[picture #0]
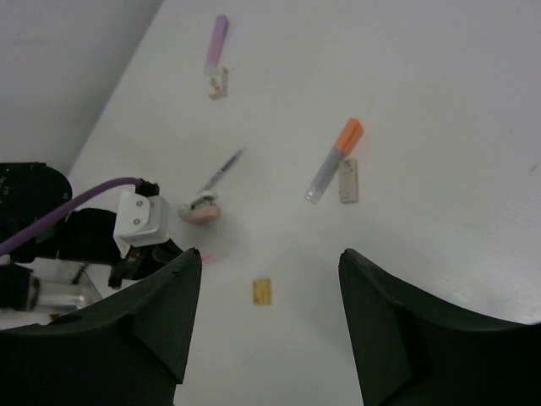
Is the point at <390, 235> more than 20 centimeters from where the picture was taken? Yep.
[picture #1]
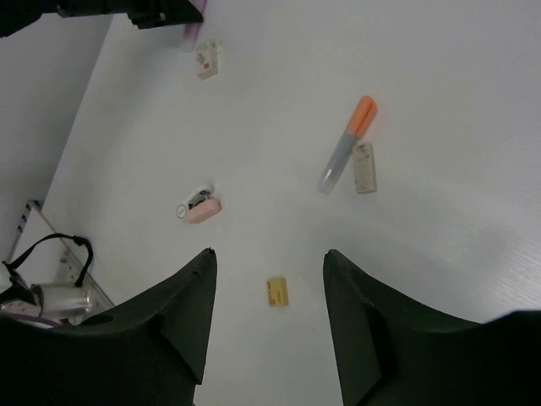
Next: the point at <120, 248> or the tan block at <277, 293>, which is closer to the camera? The tan block at <277, 293>.
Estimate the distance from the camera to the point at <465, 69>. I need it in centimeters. About 33.1 centimeters.
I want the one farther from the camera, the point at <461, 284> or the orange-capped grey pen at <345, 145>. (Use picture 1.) The orange-capped grey pen at <345, 145>.
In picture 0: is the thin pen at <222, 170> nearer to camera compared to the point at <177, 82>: Yep.
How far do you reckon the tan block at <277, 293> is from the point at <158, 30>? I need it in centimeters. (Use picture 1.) About 52.7 centimeters.
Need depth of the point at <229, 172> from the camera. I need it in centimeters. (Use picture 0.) About 52.6 centimeters.
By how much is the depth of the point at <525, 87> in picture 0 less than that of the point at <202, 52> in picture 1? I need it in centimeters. 17.8 centimeters.
